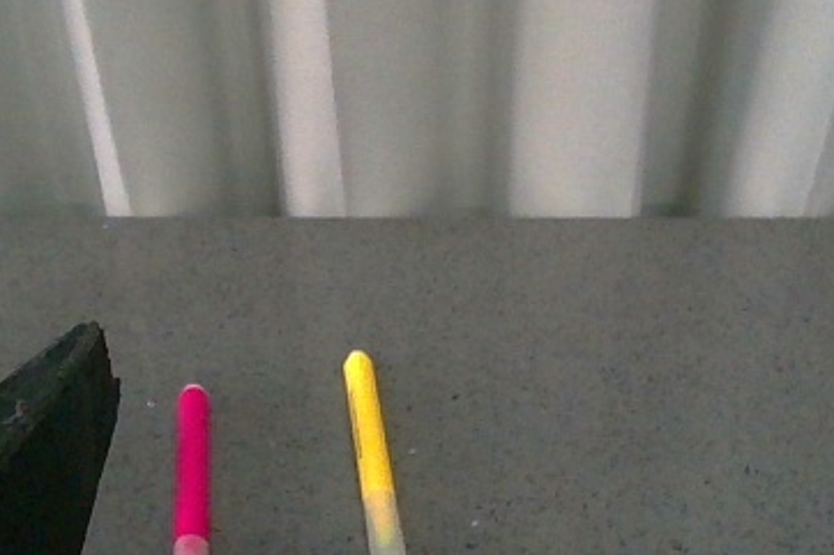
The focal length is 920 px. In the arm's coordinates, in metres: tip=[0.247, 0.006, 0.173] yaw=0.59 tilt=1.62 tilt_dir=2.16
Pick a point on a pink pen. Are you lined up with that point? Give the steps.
Pink pen: at (194, 413)
Going straight down, the gripper lands: below the picture
Gap right in the picture ~ -0.120 m
Gap up in the picture ~ 0.279 m
Picture right, in the arm's axes = (cos(yaw), sin(yaw)) = (cos(0.59), sin(0.59)) = (0.831, 0.556)
Picture up, in the arm's axes = (-sin(yaw), cos(yaw)) = (-0.556, 0.831)
Move = gap right * picture right + gap up * picture up = -0.120 * (0.831, 0.556) + 0.279 * (-0.556, 0.831) = (-0.255, 0.165) m
Goal = tip + move = (0.247, 0.006) + (-0.255, 0.165) = (-0.008, 0.171) m
Distance to move = sqrt((-0.255)**2 + 0.165**2) = 0.304 m
Lined up (within 0.02 m)? 0.304 >= 0.02, so no
